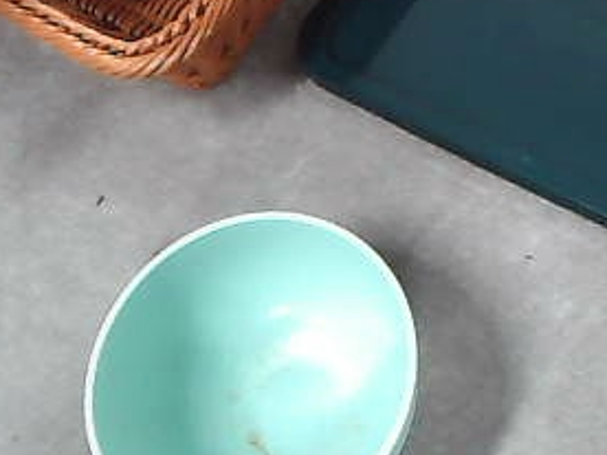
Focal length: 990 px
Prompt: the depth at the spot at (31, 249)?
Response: 45.8 centimetres

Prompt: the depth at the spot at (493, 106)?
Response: 41.1 centimetres

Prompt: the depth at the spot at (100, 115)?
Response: 48.1 centimetres

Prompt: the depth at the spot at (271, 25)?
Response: 47.3 centimetres

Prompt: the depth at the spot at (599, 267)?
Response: 37.0 centimetres

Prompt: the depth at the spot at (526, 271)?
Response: 37.8 centimetres

